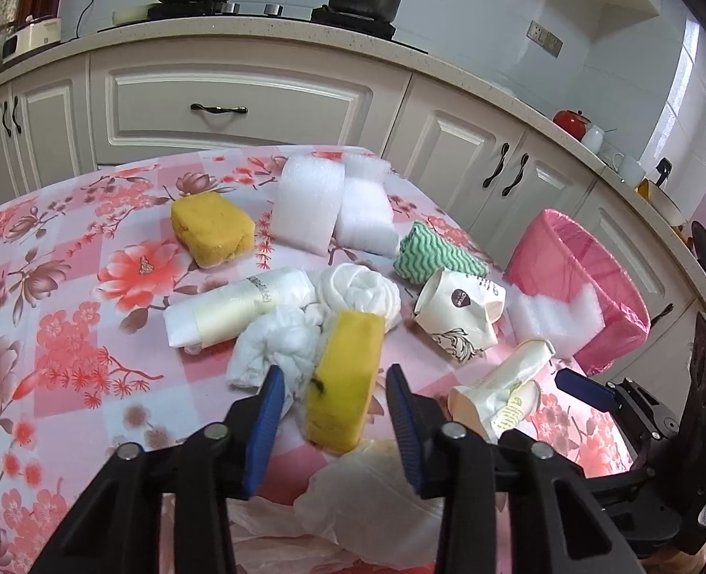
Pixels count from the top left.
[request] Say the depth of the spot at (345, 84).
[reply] Its depth is about 50.7 centimeters.
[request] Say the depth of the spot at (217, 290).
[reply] Its depth is about 16.5 centimeters.
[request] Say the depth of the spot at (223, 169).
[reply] Its depth is about 31.9 centimeters.
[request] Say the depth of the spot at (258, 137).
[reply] Its depth is about 57.6 centimeters.
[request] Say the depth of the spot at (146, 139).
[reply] Its depth is about 53.6 centimeters.
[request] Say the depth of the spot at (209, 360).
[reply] Its depth is about 16.5 centimeters.
